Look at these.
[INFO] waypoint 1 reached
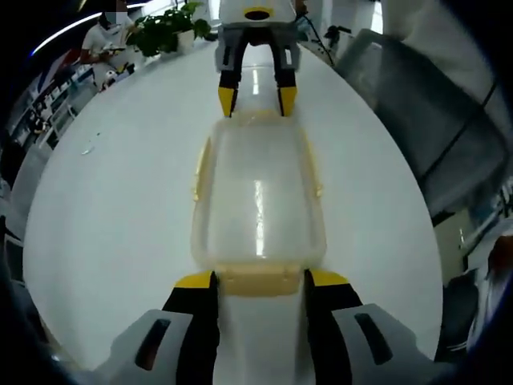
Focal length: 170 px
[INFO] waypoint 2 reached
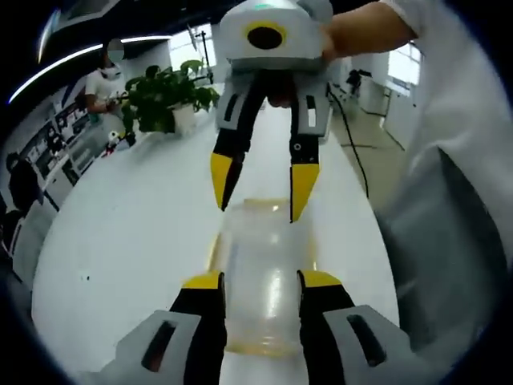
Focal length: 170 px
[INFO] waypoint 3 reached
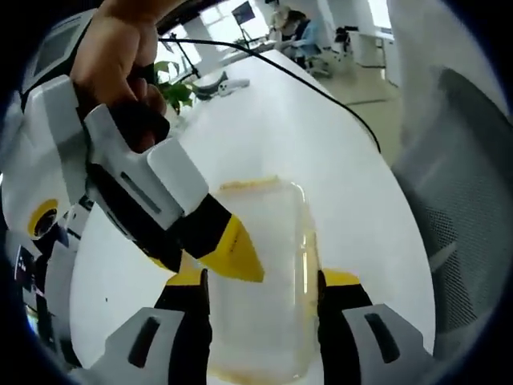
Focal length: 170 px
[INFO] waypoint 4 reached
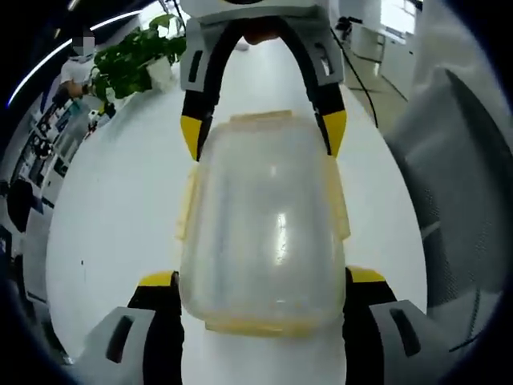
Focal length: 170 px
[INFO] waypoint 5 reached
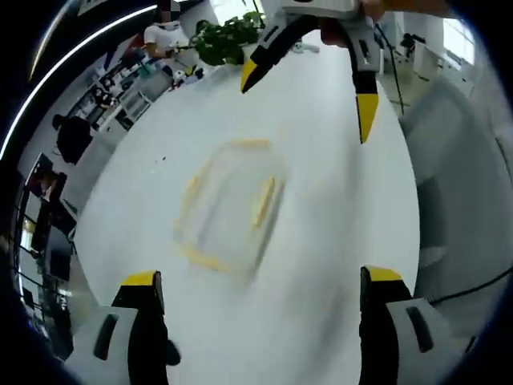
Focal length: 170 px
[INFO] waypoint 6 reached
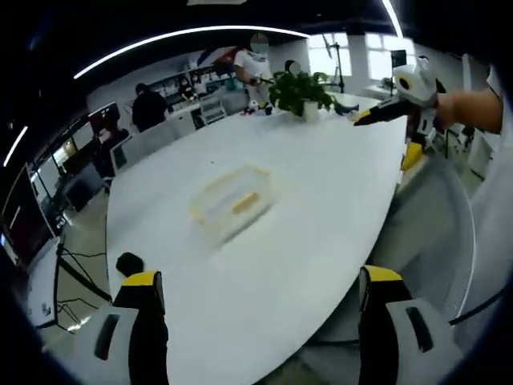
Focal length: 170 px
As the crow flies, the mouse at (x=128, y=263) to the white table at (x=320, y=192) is 510 millimetres.
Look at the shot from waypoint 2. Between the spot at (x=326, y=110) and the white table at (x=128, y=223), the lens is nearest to the spot at (x=326, y=110).
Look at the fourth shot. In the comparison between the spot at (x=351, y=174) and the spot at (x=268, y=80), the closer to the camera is the spot at (x=351, y=174).
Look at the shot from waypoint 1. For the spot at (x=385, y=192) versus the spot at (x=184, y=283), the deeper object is the spot at (x=385, y=192).
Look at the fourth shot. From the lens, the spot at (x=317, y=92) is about 110 millimetres away.
